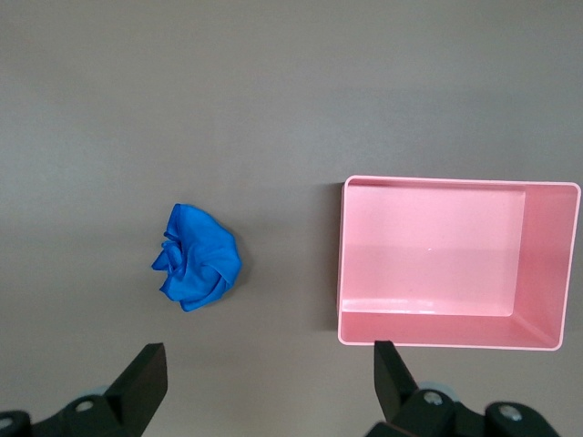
[request] the depth at the spot at pixel (342, 38)? (Unit: cm) Number only.
[reply] 55.4
[request] Say the depth of the spot at pixel (467, 366). (Unit: cm) Number only.
[reply] 61.6
[request] How far is the spot at pixel (260, 137) to the spot at pixel (243, 302)? (Unit: cm) Number only.
[reply] 28.3
[request] Estimate the distance that separates the spot at pixel (380, 199) and the spot at pixel (467, 366). (Unit: cm) Number only.
[reply] 33.7
[request] In the actual world, the spot at pixel (342, 38) is how far from the spot at pixel (566, 274)? (Unit: cm) Number only.
[reply] 48.1
[request] Distance from camera: which is greater, the spot at pixel (566, 274) or the spot at pixel (504, 240)?
[reply] spot at pixel (504, 240)
[request] What distance separates the spot at pixel (380, 199) from the camera? (Unit: cm) Number only.
[reply] 58.0
[request] Let me know the depth of the spot at pixel (260, 137). (Unit: cm) Number only.
[reply] 57.5
